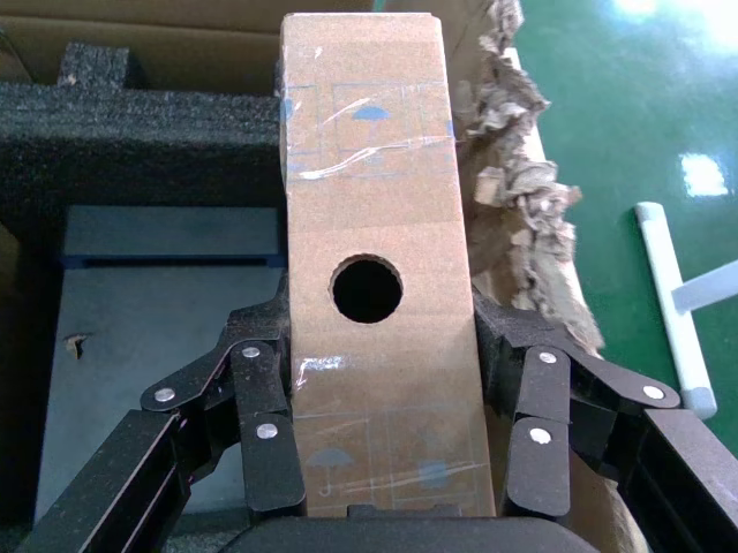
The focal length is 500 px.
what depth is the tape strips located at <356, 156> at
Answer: 14.1 cm
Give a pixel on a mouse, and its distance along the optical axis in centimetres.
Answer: Not visible
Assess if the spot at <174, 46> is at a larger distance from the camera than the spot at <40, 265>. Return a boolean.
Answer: False
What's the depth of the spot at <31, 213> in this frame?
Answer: 34.8 cm
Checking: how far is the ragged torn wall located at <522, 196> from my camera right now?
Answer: 16.3 cm
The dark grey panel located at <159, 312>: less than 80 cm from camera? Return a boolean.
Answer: True
